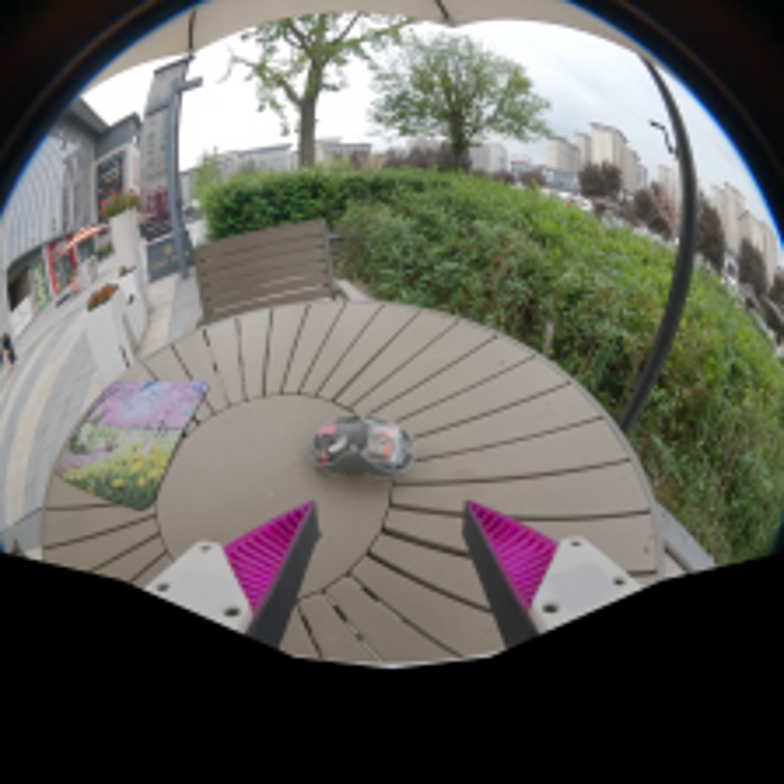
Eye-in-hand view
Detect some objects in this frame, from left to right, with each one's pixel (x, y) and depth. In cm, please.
1. green tree: [208, 173], 327.9 cm
2. brown slatted chair: [292, 264], 98.2 cm

